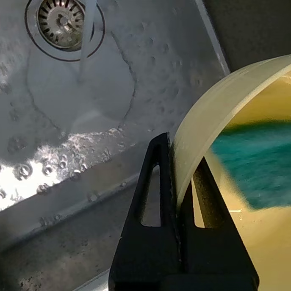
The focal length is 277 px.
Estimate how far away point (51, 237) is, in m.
0.377
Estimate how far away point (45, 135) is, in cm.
40.1
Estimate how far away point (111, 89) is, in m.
0.431
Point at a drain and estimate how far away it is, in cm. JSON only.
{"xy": [61, 18], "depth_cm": 40.6}
